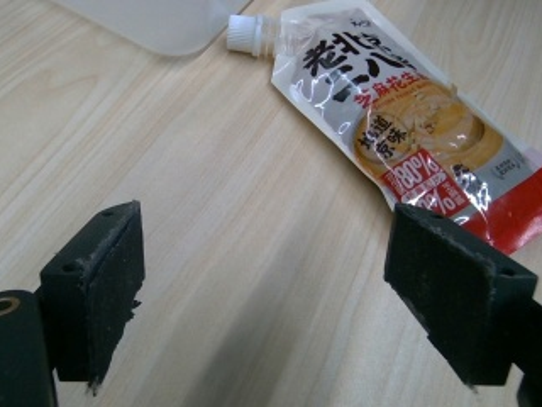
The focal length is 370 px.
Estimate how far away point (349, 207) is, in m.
0.162
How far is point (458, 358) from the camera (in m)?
0.069
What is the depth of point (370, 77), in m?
0.173
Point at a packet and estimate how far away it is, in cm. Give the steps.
Position in the image: (446, 165)
Edges: (281, 20), (535, 235)
Apparent span = sqrt((535 - 281)**2 + (235 - 20)**2) = 333 px
Physical span ~ 15.2 cm
Distance = focal length * physical span / apparent span = 370 * 15.2 / 333 = 16.9 cm
